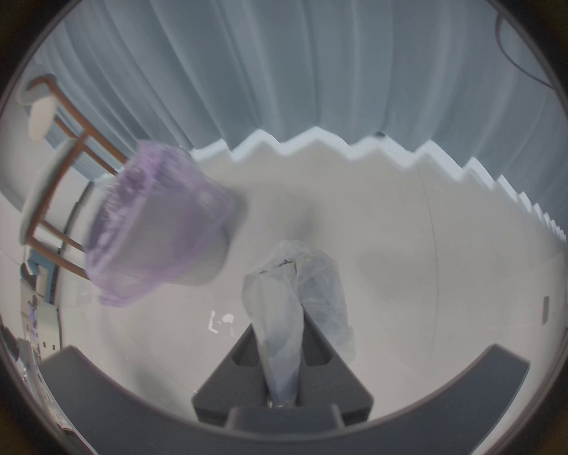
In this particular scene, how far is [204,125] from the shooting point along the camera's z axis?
47.5 centimetres

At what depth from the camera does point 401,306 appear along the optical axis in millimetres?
224

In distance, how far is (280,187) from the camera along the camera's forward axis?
402 mm

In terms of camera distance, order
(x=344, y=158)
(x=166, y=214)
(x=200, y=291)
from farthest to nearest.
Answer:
(x=344, y=158)
(x=200, y=291)
(x=166, y=214)

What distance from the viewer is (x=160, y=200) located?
148 millimetres

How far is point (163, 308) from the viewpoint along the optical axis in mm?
325

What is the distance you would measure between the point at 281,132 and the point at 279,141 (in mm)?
42

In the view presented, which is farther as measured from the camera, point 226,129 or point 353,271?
point 226,129

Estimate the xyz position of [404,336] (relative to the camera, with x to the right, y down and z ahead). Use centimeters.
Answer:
(22.5, 19.9, 19.8)

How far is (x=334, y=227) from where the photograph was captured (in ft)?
1.05

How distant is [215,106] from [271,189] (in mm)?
300

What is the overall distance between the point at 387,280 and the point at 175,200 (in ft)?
1.21

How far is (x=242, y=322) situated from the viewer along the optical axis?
0.28 m

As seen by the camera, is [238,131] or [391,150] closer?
[391,150]

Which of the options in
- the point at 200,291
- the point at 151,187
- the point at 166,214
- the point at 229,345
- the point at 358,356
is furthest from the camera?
the point at 200,291

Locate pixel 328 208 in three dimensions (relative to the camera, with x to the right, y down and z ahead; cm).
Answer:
(10.4, -4.5, 34.2)

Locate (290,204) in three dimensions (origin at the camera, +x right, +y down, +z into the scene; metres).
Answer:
(0.018, -0.059, 0.373)

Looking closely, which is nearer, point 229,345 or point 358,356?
point 358,356

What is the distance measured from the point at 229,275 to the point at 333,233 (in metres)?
0.25

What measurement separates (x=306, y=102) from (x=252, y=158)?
246mm

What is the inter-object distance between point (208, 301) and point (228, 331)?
8.4 cm

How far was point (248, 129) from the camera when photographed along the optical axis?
1.576 ft

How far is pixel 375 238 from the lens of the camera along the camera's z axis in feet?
0.95
